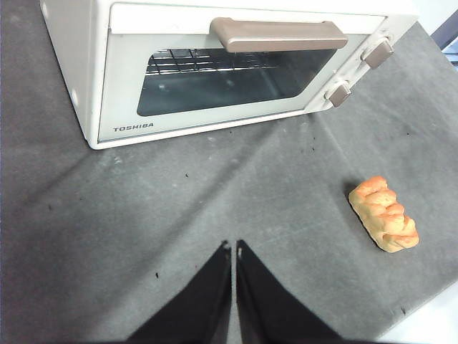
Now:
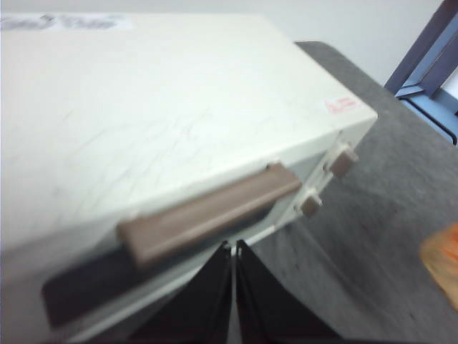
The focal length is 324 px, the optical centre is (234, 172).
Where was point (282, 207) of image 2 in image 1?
[315, 89]
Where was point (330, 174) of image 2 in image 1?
[364, 67]
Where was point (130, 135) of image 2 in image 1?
out of view
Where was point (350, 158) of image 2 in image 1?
[386, 50]
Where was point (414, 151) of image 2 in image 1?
[439, 92]
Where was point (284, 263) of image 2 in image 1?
[303, 144]
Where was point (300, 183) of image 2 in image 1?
[346, 39]
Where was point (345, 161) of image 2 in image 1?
[381, 52]
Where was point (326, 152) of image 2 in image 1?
[369, 37]
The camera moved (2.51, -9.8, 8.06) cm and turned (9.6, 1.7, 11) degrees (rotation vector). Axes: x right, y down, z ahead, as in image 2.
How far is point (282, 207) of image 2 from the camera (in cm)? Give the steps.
In image 1: (315, 89)
Lens distortion: small
Corrected for the turn = (315, 89) rotated by (-9.6, -1.7, -11) degrees = (291, 133)
Shift in y = 133 - 207 = -74 px
Pixels from centre = 133 - 172 = -39 px
Depth = (focal length * move down - pixels from centre * move ahead) / shift = (324 * (-9.8) - (-39) * 8.06) / (-74) = (-3175.2 - (-314.34)) / (-74) = -2860.86 / (-74) = 38.7 cm
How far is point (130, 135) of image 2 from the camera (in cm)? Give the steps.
In image 1: out of view, so can't triangulate
Depth by eye ≈ 21.1 cm
